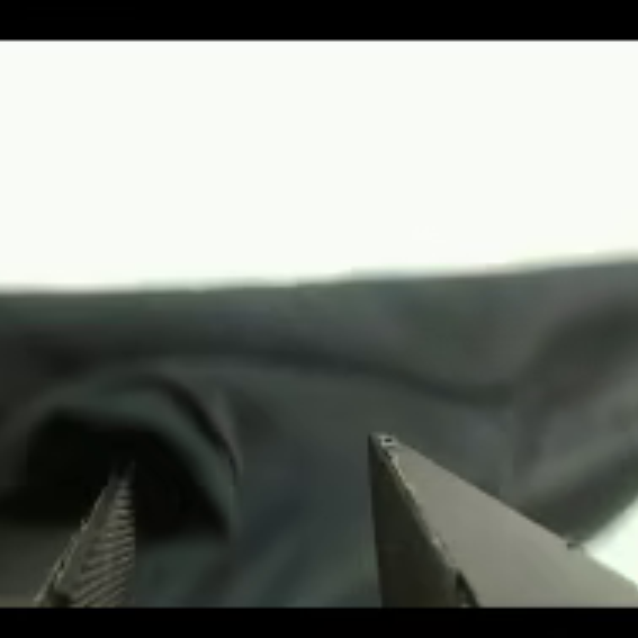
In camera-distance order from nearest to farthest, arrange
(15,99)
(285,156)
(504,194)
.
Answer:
(15,99) → (285,156) → (504,194)

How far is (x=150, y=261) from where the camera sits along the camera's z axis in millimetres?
205

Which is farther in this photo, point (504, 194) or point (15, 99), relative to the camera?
point (504, 194)

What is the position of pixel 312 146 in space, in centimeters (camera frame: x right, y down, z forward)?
(-0.2, -4.9, 23.3)

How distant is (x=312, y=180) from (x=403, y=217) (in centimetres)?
4.6

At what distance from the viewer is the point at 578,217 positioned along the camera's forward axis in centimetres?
35.4

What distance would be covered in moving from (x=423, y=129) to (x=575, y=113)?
0.302ft

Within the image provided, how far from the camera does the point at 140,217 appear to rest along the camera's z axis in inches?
7.84

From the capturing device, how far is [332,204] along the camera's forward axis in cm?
24.7

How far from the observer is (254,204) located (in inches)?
8.86

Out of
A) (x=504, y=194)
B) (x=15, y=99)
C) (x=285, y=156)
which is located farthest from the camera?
(x=504, y=194)

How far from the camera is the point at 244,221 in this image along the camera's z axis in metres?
0.224

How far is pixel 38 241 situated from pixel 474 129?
162mm

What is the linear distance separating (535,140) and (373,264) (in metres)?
0.091

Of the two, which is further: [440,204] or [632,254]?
[632,254]

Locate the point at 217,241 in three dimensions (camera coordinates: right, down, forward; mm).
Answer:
(-27, -21, 220)

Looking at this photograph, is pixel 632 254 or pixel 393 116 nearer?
pixel 393 116

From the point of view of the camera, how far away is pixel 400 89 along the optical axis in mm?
251

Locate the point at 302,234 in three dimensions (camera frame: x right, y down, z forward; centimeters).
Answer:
(-0.5, -2.5, 24.1)

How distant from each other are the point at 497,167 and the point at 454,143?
3.0 centimetres

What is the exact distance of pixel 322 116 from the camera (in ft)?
0.761

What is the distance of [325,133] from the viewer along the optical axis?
0.235 meters

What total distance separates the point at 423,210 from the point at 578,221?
4.25 inches
